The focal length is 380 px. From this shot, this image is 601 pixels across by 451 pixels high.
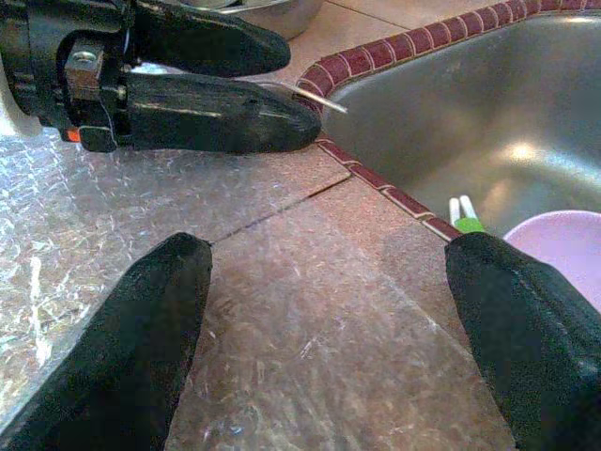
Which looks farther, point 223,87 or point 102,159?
point 102,159

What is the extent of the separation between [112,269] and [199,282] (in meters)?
0.046

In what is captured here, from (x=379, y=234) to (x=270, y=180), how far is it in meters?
0.048

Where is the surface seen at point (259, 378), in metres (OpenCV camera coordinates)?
(-0.009, 0.038, 0.092)

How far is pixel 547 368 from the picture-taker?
6.3 cm

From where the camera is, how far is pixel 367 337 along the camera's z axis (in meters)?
0.098

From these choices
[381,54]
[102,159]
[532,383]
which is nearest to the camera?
[532,383]

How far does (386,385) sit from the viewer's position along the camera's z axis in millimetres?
89

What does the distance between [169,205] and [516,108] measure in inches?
13.40

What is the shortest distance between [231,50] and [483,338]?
0.145m

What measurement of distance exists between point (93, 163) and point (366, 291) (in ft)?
0.414

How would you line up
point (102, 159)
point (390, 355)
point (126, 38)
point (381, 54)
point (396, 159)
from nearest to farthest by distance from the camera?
point (390, 355) → point (126, 38) → point (102, 159) → point (381, 54) → point (396, 159)

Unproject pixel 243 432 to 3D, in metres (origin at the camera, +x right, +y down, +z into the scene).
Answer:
(-0.012, 0.047, 0.083)

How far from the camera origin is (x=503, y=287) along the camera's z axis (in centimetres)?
7.5

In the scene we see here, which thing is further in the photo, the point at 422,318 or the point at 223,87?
the point at 223,87

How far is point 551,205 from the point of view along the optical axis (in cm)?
32.7

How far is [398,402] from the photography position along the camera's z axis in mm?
86

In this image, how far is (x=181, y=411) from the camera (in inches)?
3.43

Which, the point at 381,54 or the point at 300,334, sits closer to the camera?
the point at 300,334

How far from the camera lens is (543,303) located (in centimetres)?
6.6

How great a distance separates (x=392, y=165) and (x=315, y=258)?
20.7cm

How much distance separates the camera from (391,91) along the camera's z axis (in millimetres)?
262

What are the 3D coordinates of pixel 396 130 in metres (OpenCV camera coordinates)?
(0.075, -0.068, 0.286)
